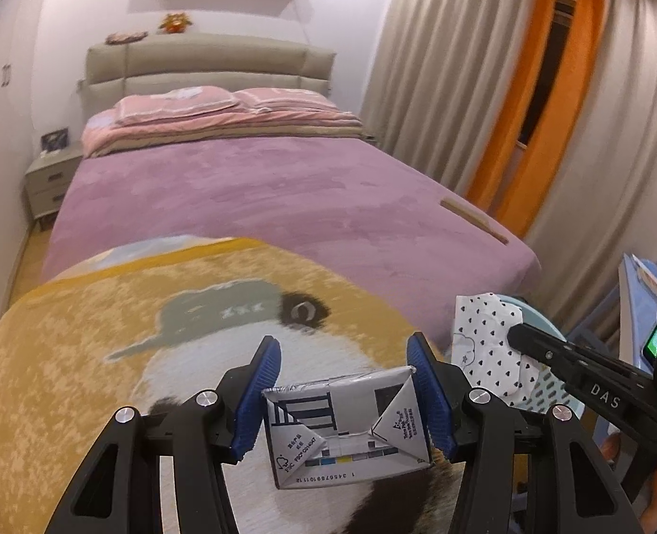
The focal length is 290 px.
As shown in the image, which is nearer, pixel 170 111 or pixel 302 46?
pixel 170 111

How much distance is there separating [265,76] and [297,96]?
42.3 cm

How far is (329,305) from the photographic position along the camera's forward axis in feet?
1.05

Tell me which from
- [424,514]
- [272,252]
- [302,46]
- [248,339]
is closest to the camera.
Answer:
[424,514]

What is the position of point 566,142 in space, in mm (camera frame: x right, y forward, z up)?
(1389, 1181, 745)

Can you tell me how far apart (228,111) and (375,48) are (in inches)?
69.82

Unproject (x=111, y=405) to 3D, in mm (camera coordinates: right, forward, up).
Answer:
(-189, 178, -117)

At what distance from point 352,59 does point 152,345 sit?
2.75 m

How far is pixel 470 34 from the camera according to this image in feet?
4.54

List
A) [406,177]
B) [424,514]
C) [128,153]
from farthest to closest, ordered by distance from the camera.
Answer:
[406,177] → [128,153] → [424,514]

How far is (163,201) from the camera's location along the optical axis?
78.2 centimetres

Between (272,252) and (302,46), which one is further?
(302,46)

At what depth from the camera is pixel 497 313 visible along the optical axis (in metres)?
0.20

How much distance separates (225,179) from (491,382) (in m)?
1.00

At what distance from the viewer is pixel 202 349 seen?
0.25 m

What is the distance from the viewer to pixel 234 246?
357 millimetres

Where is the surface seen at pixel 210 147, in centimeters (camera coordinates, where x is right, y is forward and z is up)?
(-56.2, 121.7, 55.8)

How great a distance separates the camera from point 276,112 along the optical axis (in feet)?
4.82

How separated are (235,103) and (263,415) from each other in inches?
64.76

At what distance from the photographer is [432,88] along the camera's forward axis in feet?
5.93

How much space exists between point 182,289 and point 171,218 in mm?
531

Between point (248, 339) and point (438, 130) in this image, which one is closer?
point (248, 339)

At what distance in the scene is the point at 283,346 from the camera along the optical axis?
270mm
